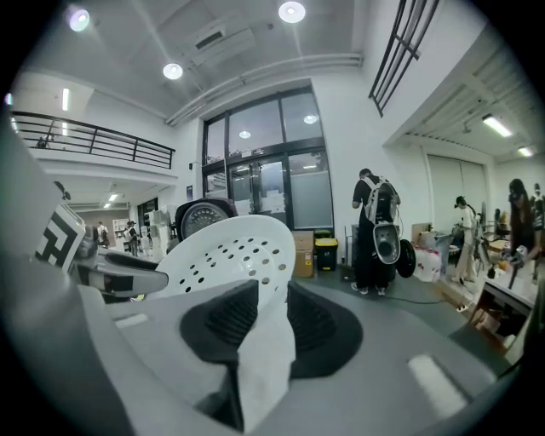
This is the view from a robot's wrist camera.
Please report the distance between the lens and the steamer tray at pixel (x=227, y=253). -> Roughly 0.6 feet from the viewpoint.
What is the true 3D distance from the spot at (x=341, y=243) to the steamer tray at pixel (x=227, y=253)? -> Somewhere around 8.7 feet.
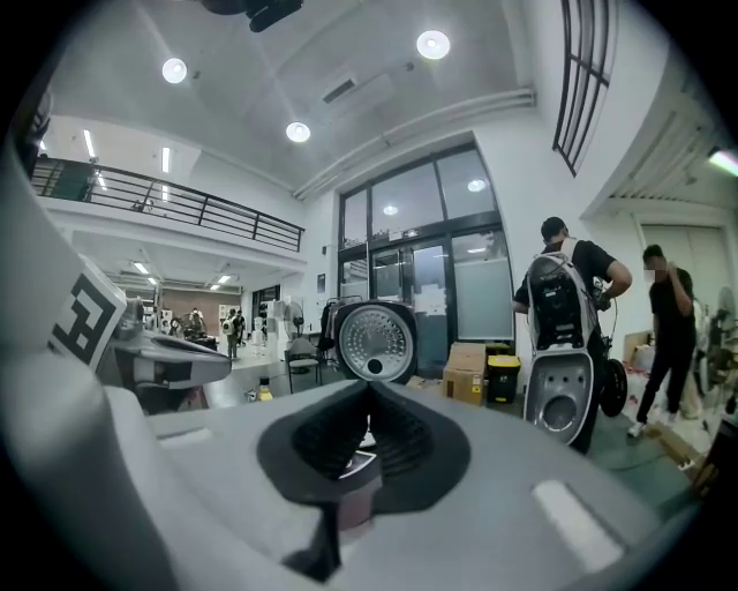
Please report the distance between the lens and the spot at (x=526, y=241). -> Roughly 6.1 feet from the viewpoint.
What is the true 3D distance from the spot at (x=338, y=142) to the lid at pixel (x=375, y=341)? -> Somewhere around 14.6 feet.
